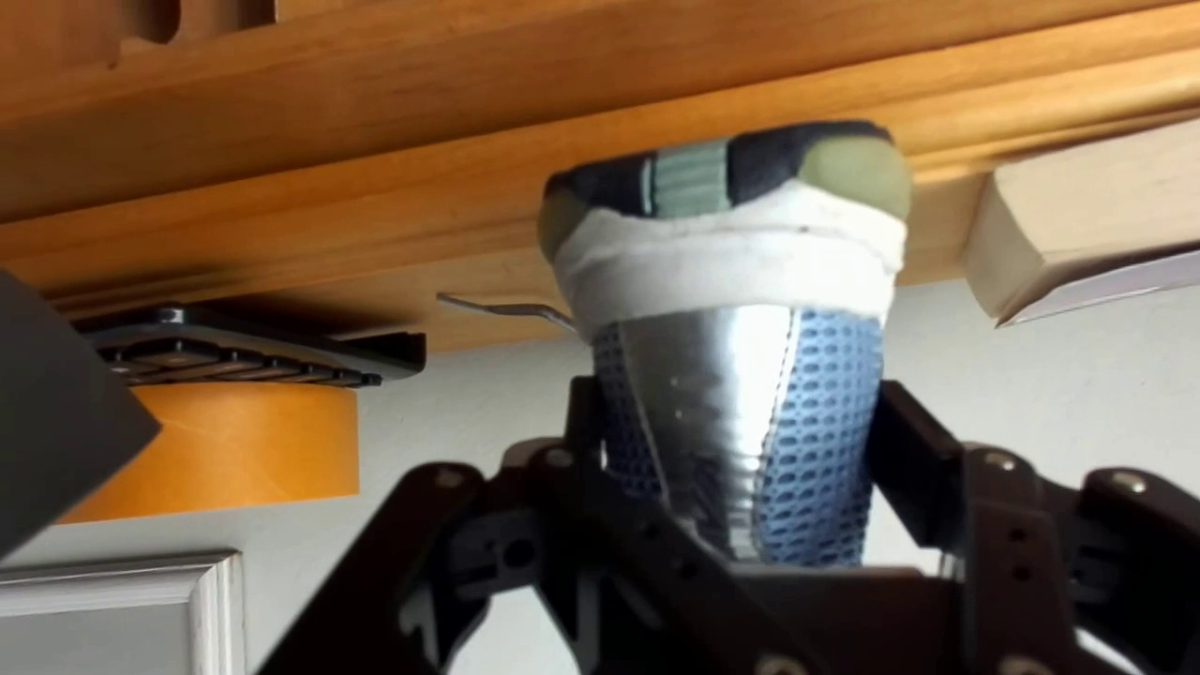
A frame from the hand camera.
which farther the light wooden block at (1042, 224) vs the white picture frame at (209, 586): the white picture frame
